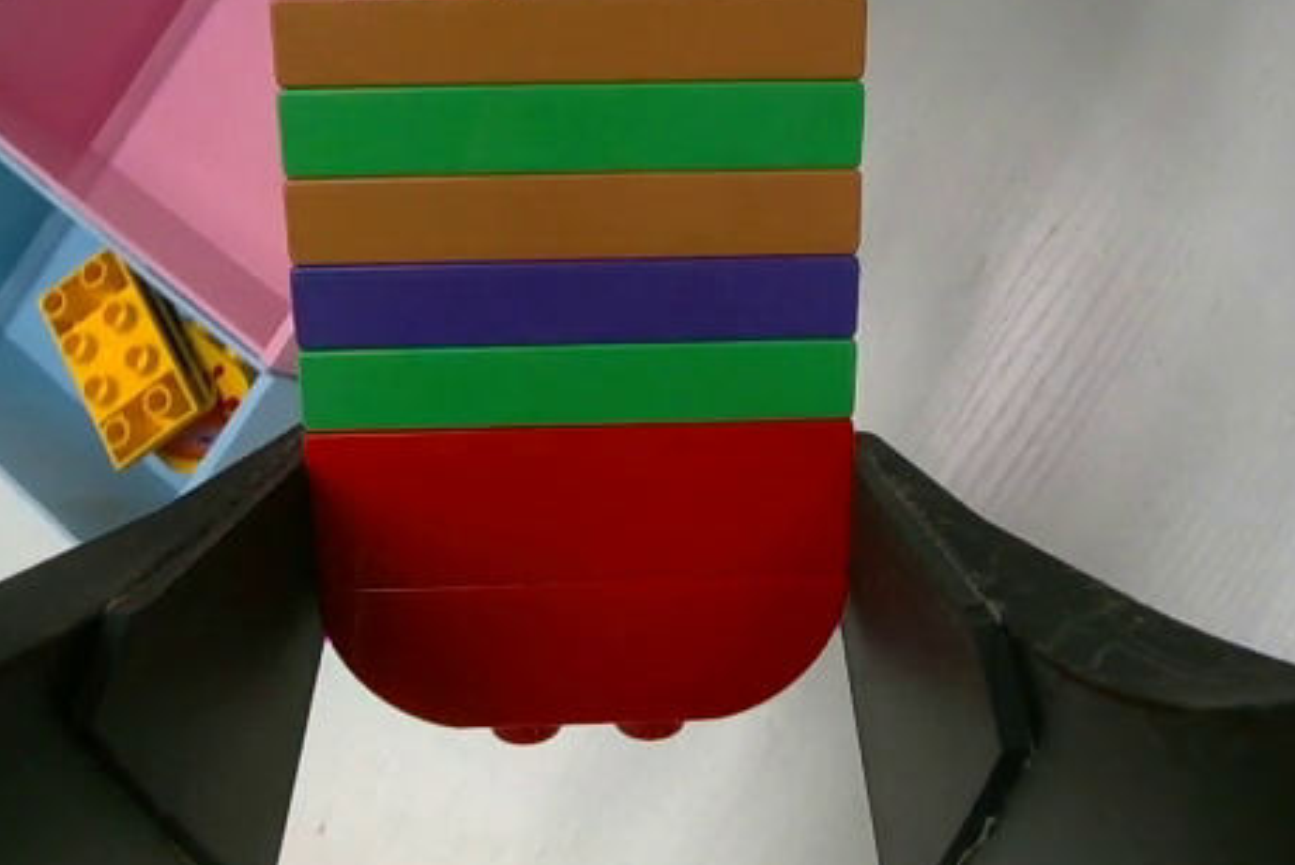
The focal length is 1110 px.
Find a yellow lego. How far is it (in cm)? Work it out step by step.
Pixel: (125, 350)
Edges: (76, 273), (170, 437)
Size in pixels = sqrt((170 - 76)^2 + (437 - 273)^2) = 189 px
Physical size: about 5.9 cm
Distance from the camera = focal length * physical size / size in pixels = 1110 * 5.9 / 189 = 34.7 cm
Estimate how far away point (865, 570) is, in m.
0.125
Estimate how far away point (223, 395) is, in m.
0.344
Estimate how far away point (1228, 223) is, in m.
0.304
